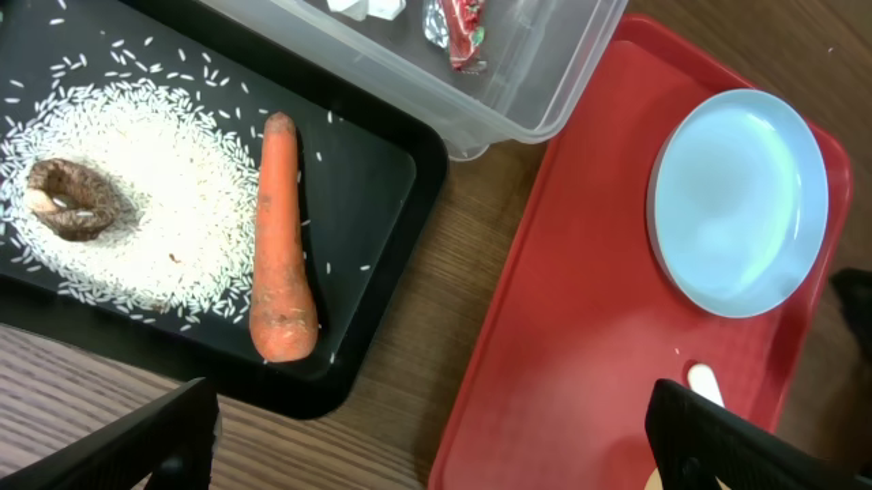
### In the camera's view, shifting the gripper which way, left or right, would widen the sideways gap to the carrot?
right

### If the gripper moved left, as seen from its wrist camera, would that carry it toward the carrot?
yes

